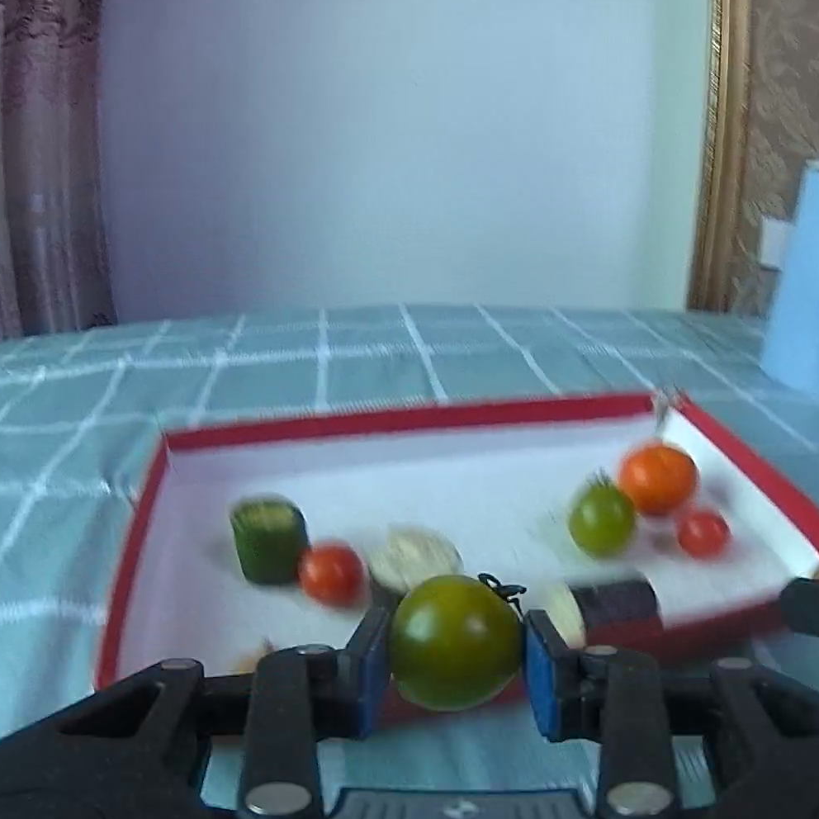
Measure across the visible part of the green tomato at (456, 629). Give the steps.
Actual size ≈ 3.3 cm
Endpoints: (456, 575), (456, 711)
Size in pixels = 711 − 575 = 136 px
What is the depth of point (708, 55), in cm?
83.4
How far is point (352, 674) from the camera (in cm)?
10.3
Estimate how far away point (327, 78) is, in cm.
97.7
